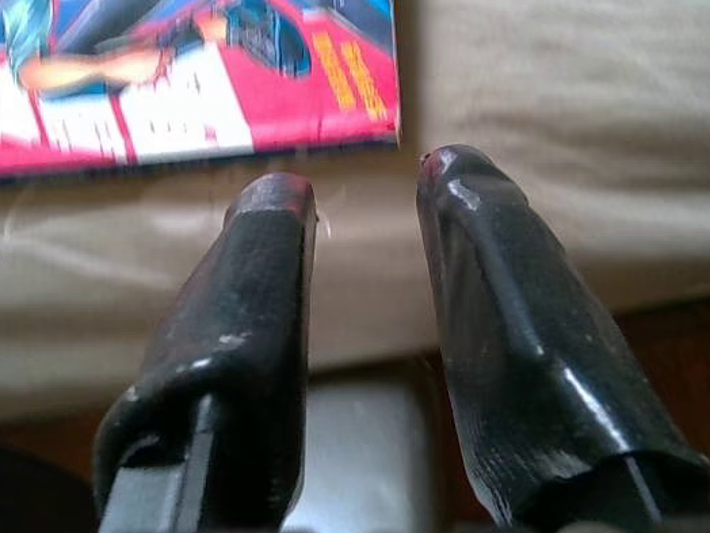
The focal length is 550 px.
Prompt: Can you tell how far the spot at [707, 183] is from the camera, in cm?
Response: Roughly 18.6 cm.

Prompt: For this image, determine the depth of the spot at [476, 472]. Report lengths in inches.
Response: Roughly 2.8 in from the viewpoint.

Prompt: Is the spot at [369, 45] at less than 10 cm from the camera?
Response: nope

